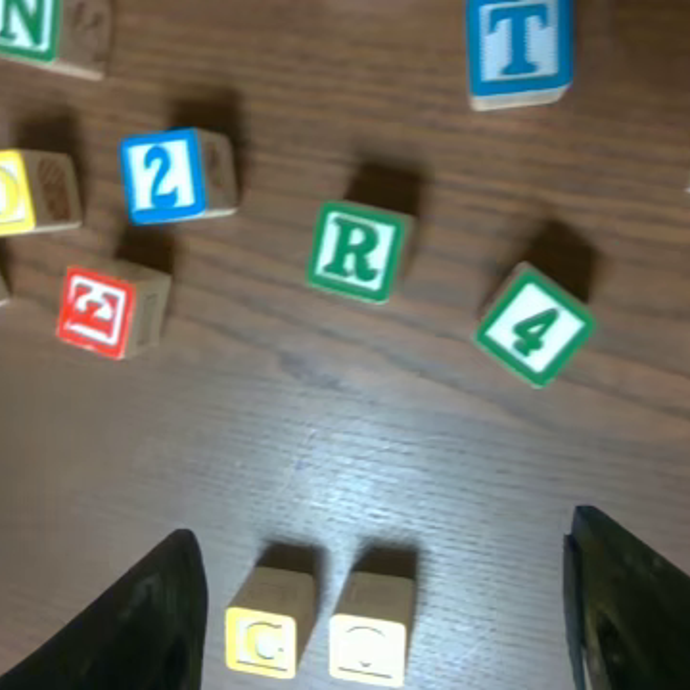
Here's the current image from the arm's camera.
To switch this shot from landscape to portrait, suppose you rotate it a quarter turn to the left, counterclockwise. Would the green-edged cube at (x=537, y=326) then sit below or above the plain yellow block at (x=370, y=620)?
above
Scanning upward from the bottom edge of the image, which of the green-edged cube at (x=537, y=326) or the plain yellow block at (x=370, y=620) do you hit last?
the green-edged cube
In an image editor, if I drag the gripper horizontally until it overlaps the green-edged cube at (x=537, y=326), which direction, left or right, do I drag?
right
